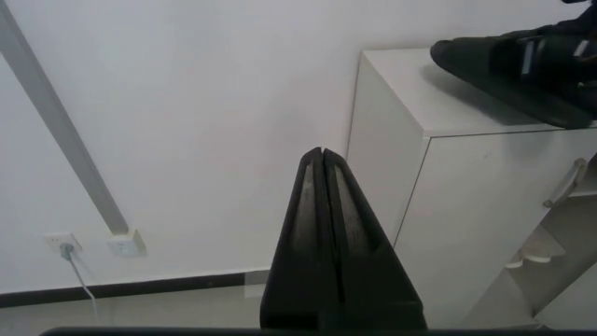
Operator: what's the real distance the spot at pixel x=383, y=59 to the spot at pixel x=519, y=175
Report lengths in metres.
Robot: 0.304 meters
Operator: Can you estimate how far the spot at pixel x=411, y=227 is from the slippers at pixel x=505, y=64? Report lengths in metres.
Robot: 0.266 meters
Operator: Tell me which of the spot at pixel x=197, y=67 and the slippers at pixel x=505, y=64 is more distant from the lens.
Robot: The spot at pixel x=197, y=67
